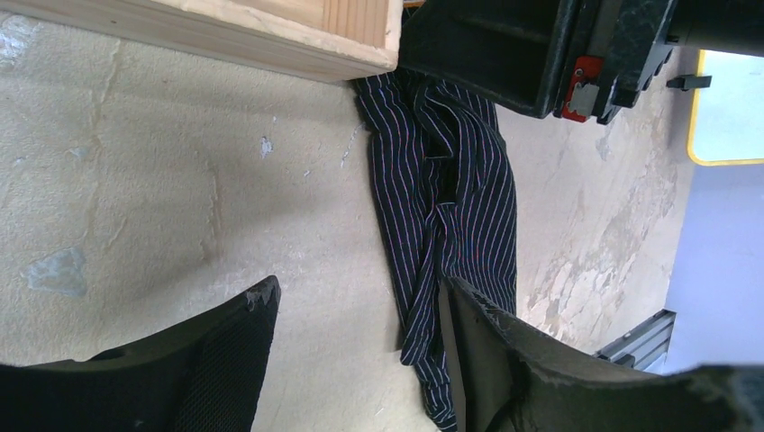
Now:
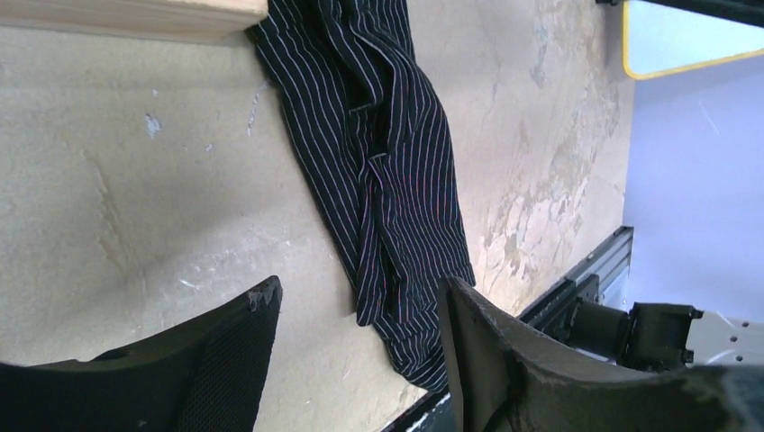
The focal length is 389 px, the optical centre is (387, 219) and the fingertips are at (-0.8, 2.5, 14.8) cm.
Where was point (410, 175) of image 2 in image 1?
[474, 225]
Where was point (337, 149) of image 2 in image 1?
[411, 192]
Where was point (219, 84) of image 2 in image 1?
[326, 118]
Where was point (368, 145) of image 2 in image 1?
[438, 192]
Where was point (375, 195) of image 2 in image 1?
[438, 240]
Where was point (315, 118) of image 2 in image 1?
[398, 161]
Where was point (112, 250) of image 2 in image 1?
[209, 253]
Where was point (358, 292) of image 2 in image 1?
[406, 331]
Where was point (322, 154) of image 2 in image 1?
[398, 194]
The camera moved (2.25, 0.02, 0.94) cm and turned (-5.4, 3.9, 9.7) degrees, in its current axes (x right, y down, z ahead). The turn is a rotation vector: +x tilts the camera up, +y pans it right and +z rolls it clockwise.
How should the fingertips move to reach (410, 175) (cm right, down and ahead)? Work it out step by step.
Match in image 1: (474, 225)
Lens distortion: small
Without the rotation = (474, 225) rotated by (5.4, -3.9, -9.7) degrees = (444, 176)
Shift in x = 444 - 410 = 34 px
Pixels from centre = 444 - 387 = 57 px
Depth = (focal length * move right - pixels from centre * move ahead) / shift = (389 * 2.25 - 57 * 0.94) / 34 = (875.25 - 53.58) / 34 = 821.67 / 34 = 24.2 cm
Right of the camera = (x - centre x) * depth / focal length = (410 - 387) * 24.2 / 389 = 1.4 cm
Down from the camera = (y - centre y) * depth / focal length = (175 - 219) * 24.2 / 389 = -2.7 cm
From the fingertips = (right, down, depth) - fingertips = (1.4, -2.7, 24.2) - (-0.8, 2.5, 14.8) = (2.2, -5.2, 9.4) cm
Would the fingertips close on that exact spot? no
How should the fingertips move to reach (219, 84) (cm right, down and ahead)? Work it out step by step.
Match in image 1: (326, 118)
Lens distortion: small
Without the rotation = (326, 118) rotated by (5.4, -3.9, -9.7) degrees = (276, 91)
Shift in x = 276 - 219 = 57 px
Pixels from centre = 276 - 387 = -111 px
Depth = (focal length * move right - pixels from centre * move ahead) / shift = (389 * 2.25 - (-111) * 0.94) / 57 = (875.25 - (-104.34)) / 57 = 979.59 / 57 = 17.2 cm
Right of the camera = (x - centre x) * depth / focal length = (219 - 387) * 17.2 / 389 = -7.4 cm
Down from the camera = (y - centre y) * depth / focal length = (84 - 219) * 17.2 / 389 = -6.0 cm
From the fingertips = (right, down, depth) - fingertips = (-7.4, -6.0, 17.2) - (-0.8, 2.5, 14.8) = (-6.6, -8.5, 2.4) cm
Would the fingertips close on that exact spot? no
